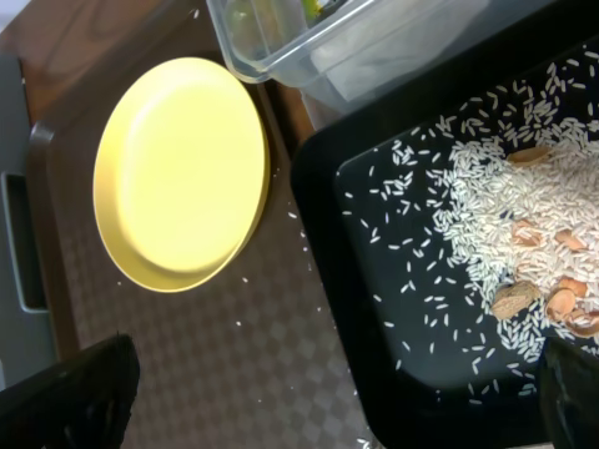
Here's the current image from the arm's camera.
The sideways correction needed to align the end effector with the yellow plate located at <181, 167> is 125 millimetres left.
The horizontal offset in the image from the tool tip to the black tray located at <423, 415> is 53 millimetres right.
The up/down offset of the black tray located at <423, 415> from the tool axis, in the gripper's frame, is 131 millimetres down.
Moving straight along its axis, the tool tip reaches the level of the black tray located at <423, 415> after 98 millimetres.
